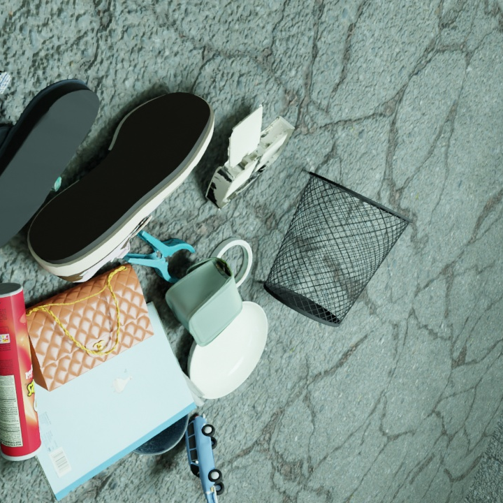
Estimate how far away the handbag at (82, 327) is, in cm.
85.3
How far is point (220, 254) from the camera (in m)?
1.036
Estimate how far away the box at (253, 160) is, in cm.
89.8
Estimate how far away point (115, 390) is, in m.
0.902
